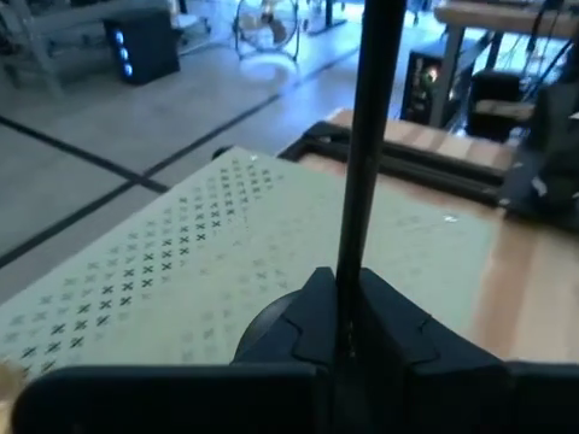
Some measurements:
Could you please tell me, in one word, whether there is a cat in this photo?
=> No
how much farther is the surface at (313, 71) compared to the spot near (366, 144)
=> 3.58 metres
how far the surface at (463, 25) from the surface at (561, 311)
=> 1.50 metres
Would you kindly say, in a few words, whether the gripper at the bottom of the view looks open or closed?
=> Closed, or nearly so
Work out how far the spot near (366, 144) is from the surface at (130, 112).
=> 3.36 metres
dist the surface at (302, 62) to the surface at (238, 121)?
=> 1.36 metres
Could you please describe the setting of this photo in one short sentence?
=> It looks like an indoor workshop or lab with a wooden table and a grey floor.
